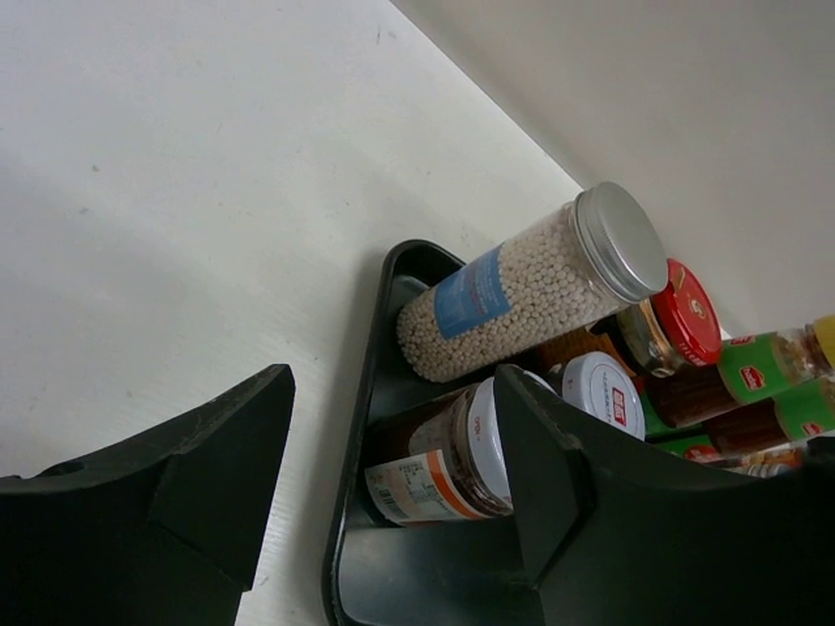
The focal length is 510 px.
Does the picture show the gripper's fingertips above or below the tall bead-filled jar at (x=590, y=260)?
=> The gripper's fingertips appear below the tall bead-filled jar at (x=590, y=260) in the picture.
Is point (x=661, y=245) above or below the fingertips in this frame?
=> In the frame, point (x=661, y=245) is above the fingertips.
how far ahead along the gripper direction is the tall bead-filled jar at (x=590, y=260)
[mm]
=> About 79 millimeters along the axis.
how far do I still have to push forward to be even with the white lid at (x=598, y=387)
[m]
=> 0.062 meters in the pointing direction.
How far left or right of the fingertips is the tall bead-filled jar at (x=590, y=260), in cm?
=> My estimate is 8.5 centimeters to the right.
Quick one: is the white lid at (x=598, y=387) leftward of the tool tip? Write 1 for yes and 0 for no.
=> 0
